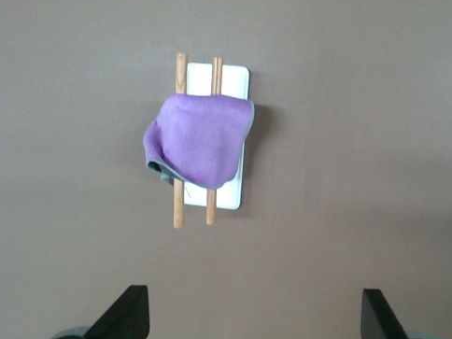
Q: The towel at pixel [196, 135] is the goal: which vertical direction on screen gets the white base plate at pixel [235, 75] there?
A) up B) down
A: B
Q: is the towel at pixel [196, 135] more than 88 millimeters across
A) Yes B) No
A: A
